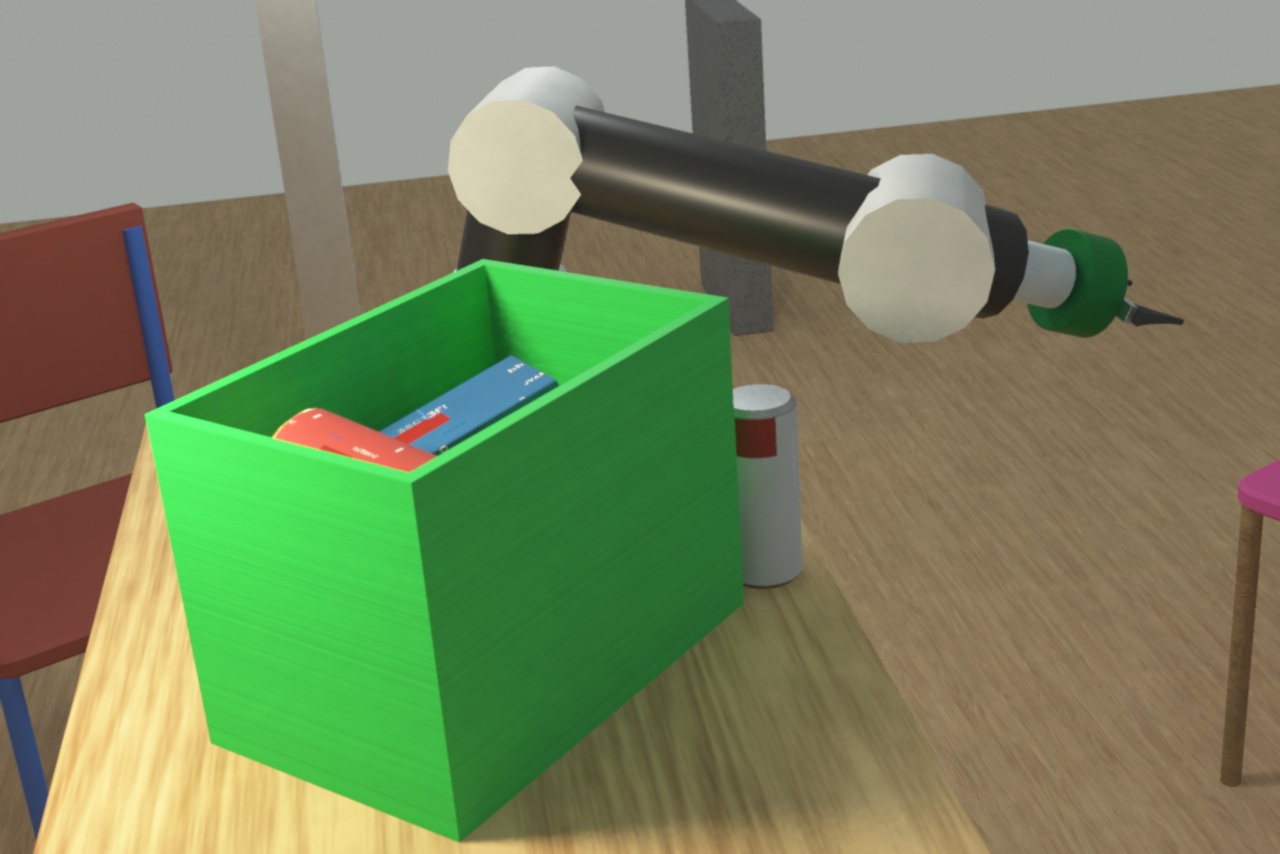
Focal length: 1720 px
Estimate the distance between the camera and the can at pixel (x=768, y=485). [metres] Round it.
Around 1.2 metres.
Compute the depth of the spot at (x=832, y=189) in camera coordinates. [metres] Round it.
Around 1.3 metres.
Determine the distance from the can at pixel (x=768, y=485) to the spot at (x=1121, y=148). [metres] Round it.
Around 4.6 metres.
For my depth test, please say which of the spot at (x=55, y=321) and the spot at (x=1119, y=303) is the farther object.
The spot at (x=55, y=321).
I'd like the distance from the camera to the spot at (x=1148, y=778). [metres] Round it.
Around 2.4 metres.
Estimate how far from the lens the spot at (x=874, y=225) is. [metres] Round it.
Around 1.2 metres.
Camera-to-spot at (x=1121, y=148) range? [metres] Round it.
Around 5.5 metres.
